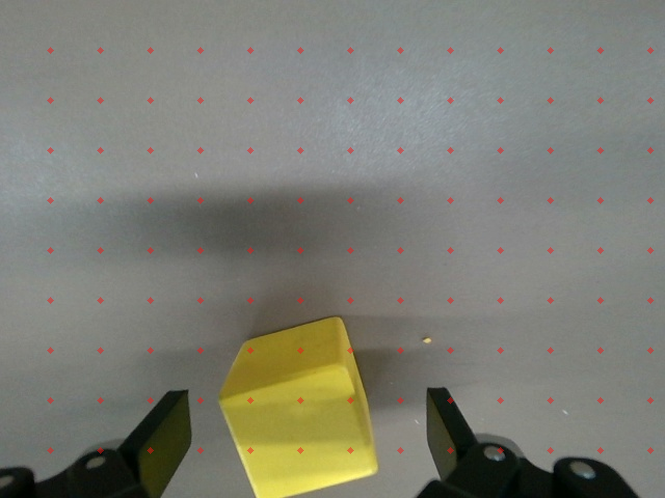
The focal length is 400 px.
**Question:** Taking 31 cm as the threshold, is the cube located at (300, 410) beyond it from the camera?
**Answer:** Nope

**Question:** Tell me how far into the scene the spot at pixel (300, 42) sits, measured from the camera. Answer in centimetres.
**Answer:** Approximately 16.6 cm

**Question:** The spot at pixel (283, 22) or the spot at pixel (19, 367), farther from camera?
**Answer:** The spot at pixel (19, 367)

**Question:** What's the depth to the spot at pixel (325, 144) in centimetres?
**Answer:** Approximately 17.5 cm

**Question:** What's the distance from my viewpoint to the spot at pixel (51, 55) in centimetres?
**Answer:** Approximately 16.7 cm

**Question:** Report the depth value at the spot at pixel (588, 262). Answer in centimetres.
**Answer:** Approximately 18.5 cm

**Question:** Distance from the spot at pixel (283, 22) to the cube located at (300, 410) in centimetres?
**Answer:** Approximately 15.4 cm

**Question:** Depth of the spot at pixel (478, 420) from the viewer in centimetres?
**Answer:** Approximately 20.1 cm

